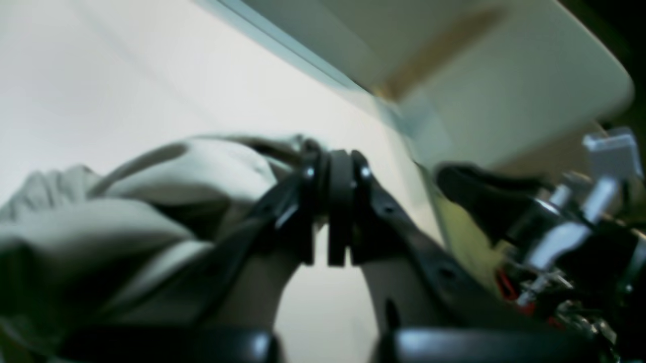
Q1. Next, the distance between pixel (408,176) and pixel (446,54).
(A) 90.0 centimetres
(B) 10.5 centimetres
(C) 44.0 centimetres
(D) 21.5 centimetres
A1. C

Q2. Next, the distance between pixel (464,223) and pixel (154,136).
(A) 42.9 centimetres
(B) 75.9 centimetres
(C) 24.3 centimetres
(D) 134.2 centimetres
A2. B

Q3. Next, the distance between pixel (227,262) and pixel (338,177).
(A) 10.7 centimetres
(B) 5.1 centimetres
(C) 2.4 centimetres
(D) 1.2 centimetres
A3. B

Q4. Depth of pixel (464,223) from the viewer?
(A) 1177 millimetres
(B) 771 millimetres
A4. B

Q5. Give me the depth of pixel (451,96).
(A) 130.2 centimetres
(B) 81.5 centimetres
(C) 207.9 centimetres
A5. B

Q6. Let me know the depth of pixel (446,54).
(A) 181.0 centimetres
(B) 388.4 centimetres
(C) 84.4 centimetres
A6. C

